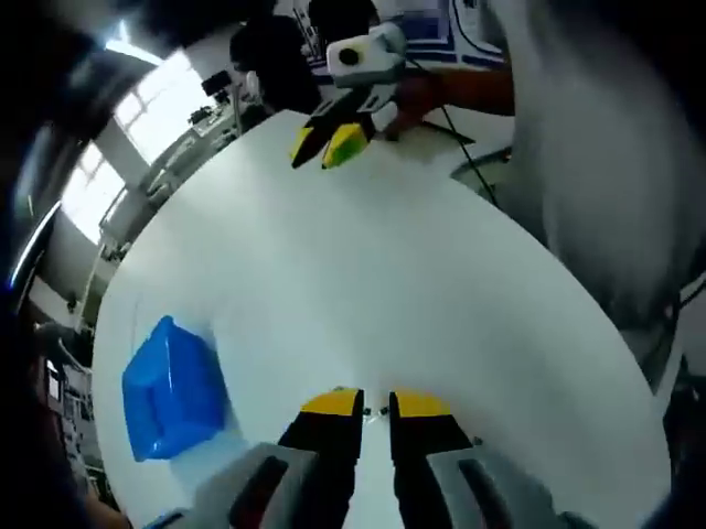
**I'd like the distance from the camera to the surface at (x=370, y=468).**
The distance from the camera to the surface at (x=370, y=468) is 12.2 cm.

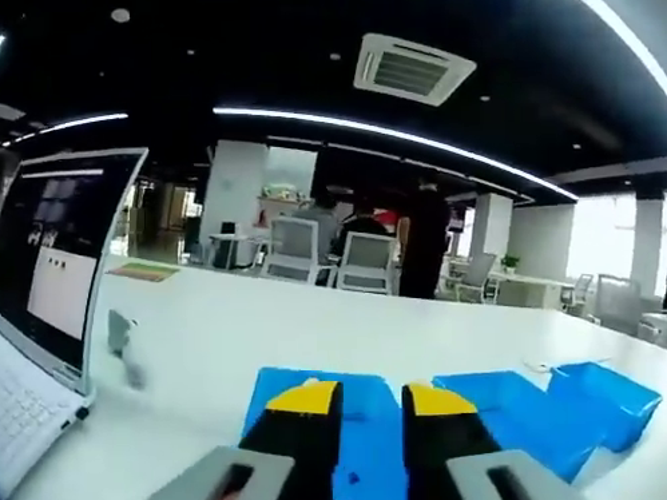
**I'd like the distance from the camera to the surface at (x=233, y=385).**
The distance from the camera to the surface at (x=233, y=385) is 28.9 cm.

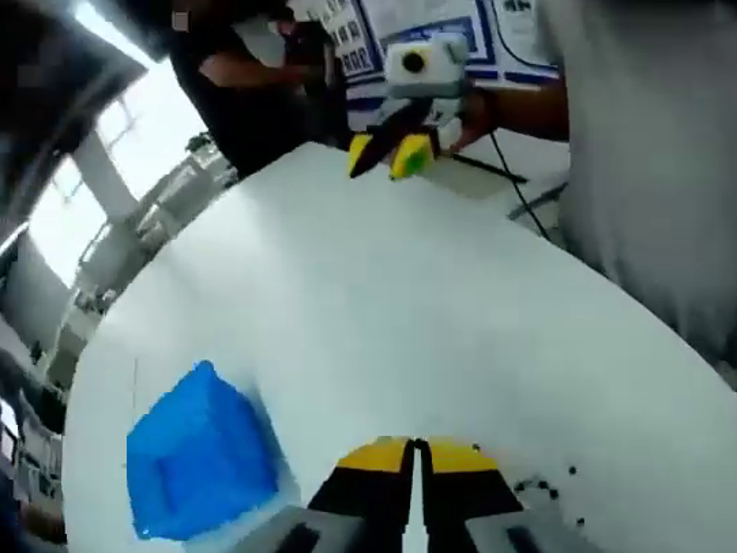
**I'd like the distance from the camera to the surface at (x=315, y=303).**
The distance from the camera to the surface at (x=315, y=303) is 29.4 cm.

